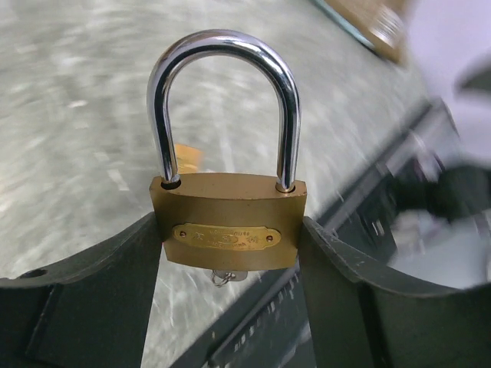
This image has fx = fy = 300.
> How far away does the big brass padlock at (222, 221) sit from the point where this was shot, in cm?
12.9cm
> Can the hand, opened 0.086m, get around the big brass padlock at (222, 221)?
yep
